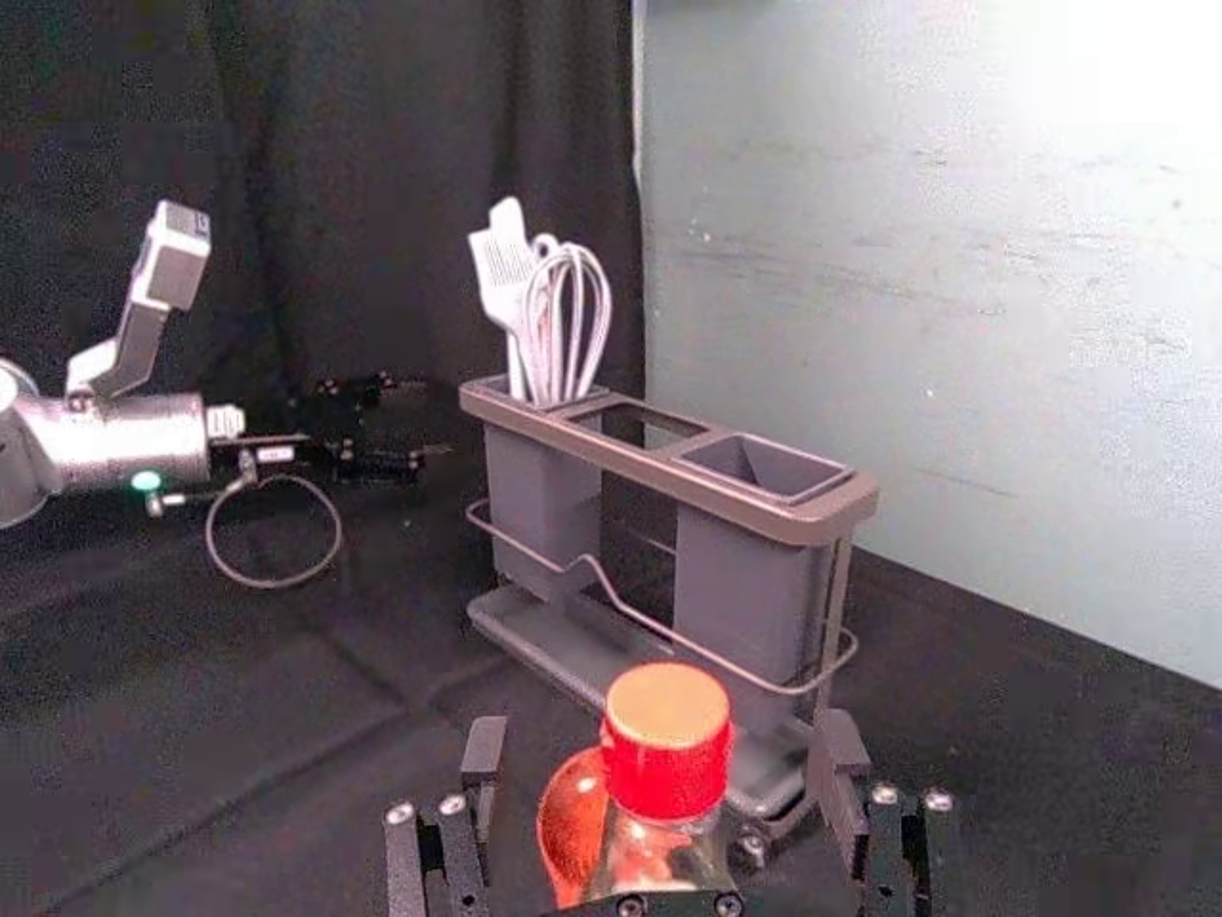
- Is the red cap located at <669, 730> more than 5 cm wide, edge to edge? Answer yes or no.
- no
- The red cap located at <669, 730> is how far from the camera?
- 158 mm
